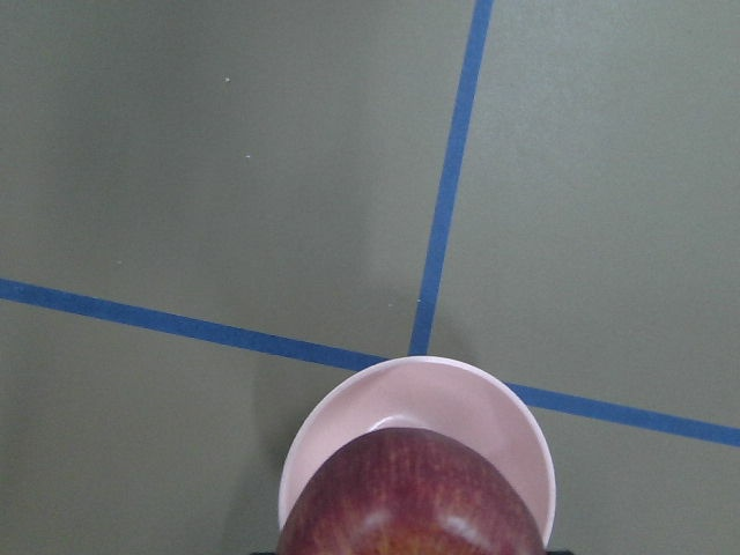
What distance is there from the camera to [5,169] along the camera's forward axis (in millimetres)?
278

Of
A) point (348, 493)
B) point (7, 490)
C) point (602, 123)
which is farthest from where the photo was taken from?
point (602, 123)

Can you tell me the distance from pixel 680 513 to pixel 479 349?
0.147 metres

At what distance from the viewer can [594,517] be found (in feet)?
0.963

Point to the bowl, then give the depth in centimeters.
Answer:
[434,399], 26.8 centimeters

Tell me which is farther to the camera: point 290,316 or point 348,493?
point 290,316

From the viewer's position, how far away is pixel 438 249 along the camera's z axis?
29.4cm

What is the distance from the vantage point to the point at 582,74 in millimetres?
307

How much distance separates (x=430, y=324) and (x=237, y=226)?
0.116 meters

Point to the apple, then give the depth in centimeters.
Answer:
[411, 498], 16.1 centimeters

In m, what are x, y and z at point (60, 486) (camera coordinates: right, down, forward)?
(-0.157, 0.105, 0.271)

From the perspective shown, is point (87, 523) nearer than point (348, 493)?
No

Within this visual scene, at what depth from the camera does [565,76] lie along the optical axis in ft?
1.004

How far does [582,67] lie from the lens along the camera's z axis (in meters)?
0.307

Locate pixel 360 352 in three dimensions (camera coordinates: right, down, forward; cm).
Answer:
(-0.5, 3.9, 28.8)

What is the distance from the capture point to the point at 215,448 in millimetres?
278

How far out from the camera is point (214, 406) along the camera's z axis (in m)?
0.279

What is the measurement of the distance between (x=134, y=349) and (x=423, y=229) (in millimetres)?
165

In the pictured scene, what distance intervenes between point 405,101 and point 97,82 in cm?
16.4
